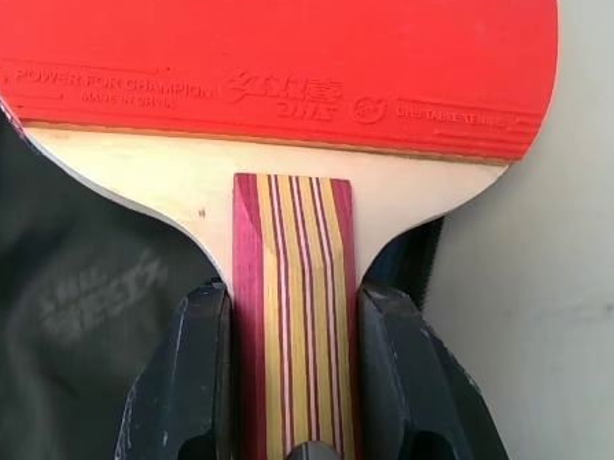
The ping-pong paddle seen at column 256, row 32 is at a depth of one hundred eighteen millimetres.
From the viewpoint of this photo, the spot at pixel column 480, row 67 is one hundred thirty-one millimetres away.
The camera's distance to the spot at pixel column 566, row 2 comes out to one hundred seventy-two millimetres.
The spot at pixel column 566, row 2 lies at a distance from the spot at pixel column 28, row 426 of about one hundred ninety-four millimetres.
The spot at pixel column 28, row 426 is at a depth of one hundred twenty-nine millimetres.
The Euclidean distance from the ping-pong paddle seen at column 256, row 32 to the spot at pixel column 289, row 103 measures seventeen millimetres.
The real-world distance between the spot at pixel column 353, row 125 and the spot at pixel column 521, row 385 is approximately seventy-seven millimetres.
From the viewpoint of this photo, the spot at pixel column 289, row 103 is one hundred eighteen millimetres away.
